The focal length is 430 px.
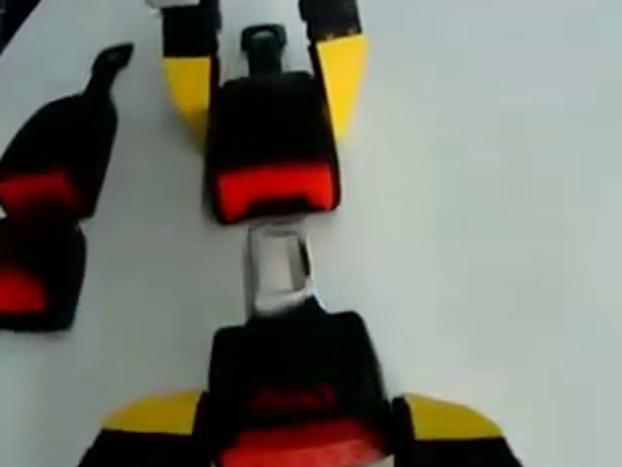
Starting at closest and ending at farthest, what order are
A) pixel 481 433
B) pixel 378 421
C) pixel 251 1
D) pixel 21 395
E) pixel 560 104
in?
pixel 481 433 → pixel 378 421 → pixel 21 395 → pixel 560 104 → pixel 251 1

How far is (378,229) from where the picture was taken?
0.17 metres

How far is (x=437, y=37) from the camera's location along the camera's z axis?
0.834 ft

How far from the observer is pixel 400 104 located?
0.21 metres

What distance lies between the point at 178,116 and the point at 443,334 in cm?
17.0

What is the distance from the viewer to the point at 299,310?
139 millimetres

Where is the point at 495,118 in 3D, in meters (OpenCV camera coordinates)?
(0.100, -0.061, 0.208)

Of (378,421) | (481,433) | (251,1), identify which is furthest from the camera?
(251,1)

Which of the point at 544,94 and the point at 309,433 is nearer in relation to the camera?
the point at 309,433

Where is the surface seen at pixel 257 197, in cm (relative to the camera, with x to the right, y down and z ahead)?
(-2.0, -1.4, 15.8)

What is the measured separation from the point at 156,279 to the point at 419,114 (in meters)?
0.15

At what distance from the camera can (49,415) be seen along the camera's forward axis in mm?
128

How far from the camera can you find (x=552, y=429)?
4.79 inches

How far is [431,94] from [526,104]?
0.06m

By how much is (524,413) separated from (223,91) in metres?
0.18

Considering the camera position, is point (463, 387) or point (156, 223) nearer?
point (463, 387)

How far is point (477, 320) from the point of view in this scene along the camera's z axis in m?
0.15

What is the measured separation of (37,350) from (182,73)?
5.19 inches

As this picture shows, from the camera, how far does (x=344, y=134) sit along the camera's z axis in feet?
0.66

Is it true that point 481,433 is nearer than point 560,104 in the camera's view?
Yes

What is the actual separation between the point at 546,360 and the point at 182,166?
0.18 metres

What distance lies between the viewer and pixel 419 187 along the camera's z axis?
7.20 inches

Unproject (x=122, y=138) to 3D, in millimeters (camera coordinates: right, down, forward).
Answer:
(-101, -50, 208)
